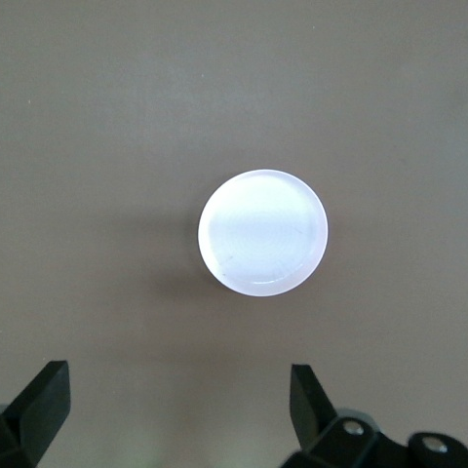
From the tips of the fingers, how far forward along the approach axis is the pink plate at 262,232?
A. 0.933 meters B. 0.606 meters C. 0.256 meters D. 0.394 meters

D

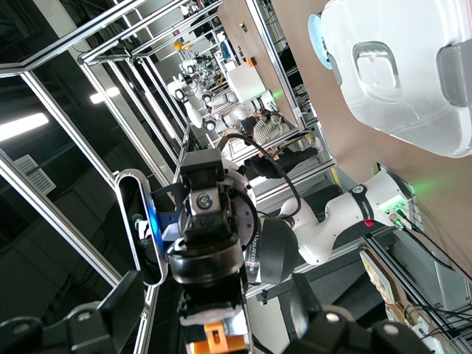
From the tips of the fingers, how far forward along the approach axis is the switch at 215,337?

0.011 meters

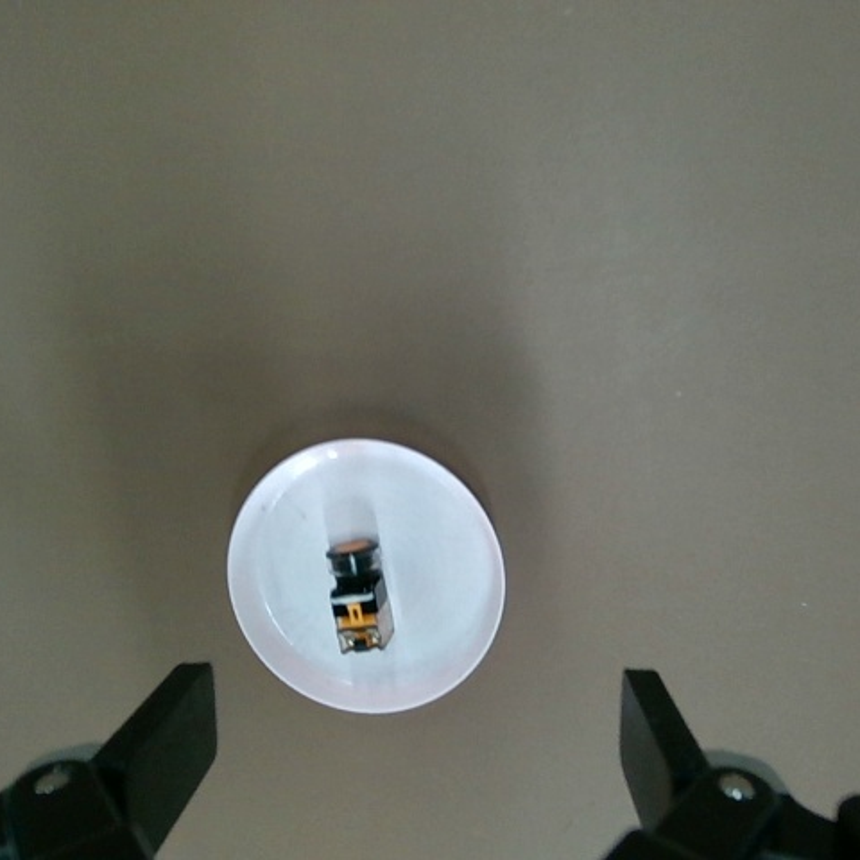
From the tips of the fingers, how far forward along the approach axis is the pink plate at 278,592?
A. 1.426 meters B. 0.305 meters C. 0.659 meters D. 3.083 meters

B

